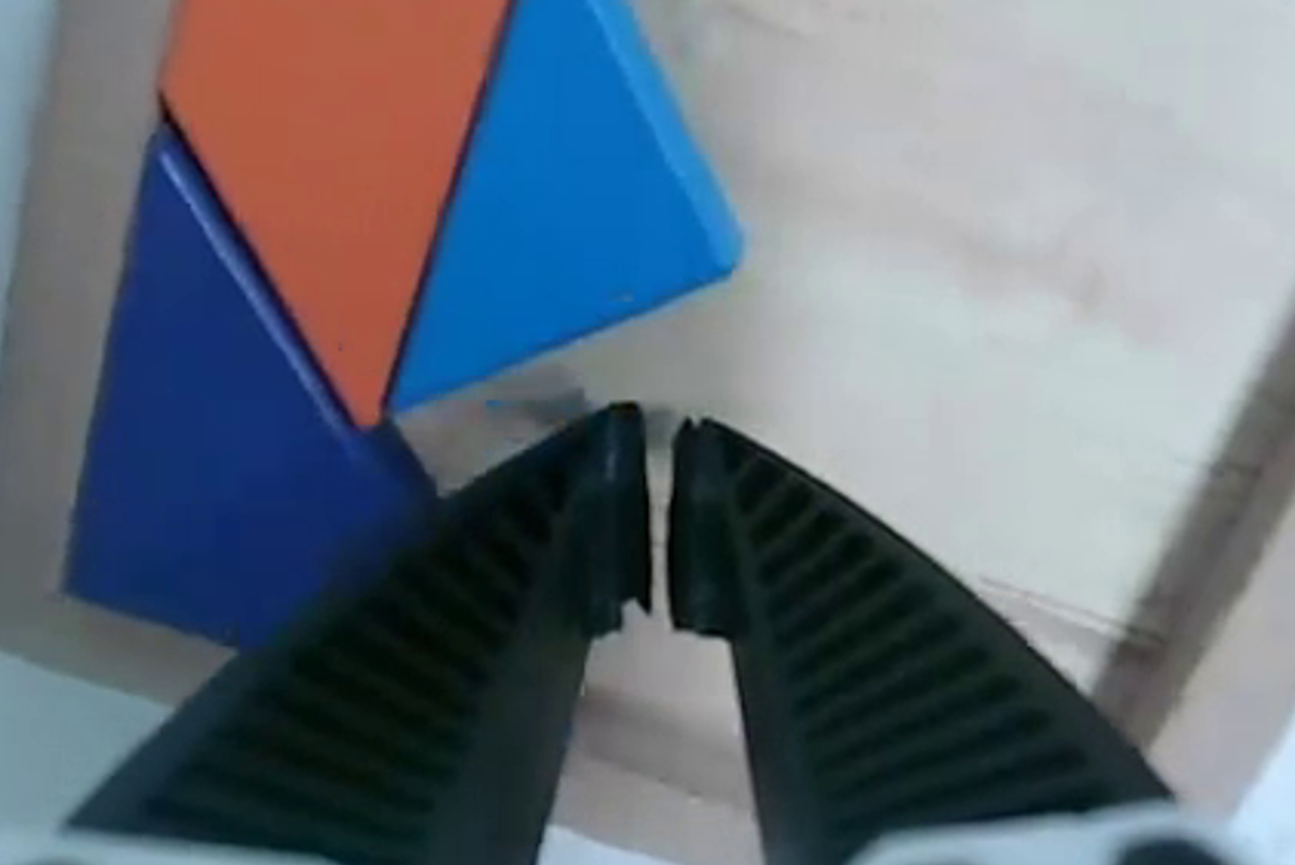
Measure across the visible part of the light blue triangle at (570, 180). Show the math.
Physical size ~ 2.4 cm
Edge pixels: (468, 148), (738, 233)
Size in pixels = sqrt((738 - 468)**2 + (233 - 148)**2) = 283 px
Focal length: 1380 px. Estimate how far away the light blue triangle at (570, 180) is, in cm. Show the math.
Distance from the camera = focal length * physical size / size in pixels = 1380 * 2.4 / 283 = 11.7 cm
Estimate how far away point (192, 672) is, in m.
0.136
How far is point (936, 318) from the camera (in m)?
0.123
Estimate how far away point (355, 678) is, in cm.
9.3
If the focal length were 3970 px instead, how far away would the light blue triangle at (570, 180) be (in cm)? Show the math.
Distance from the camera = focal length * physical size / size in pixels = 3970 * 2.4 / 283 = 33.7 cm
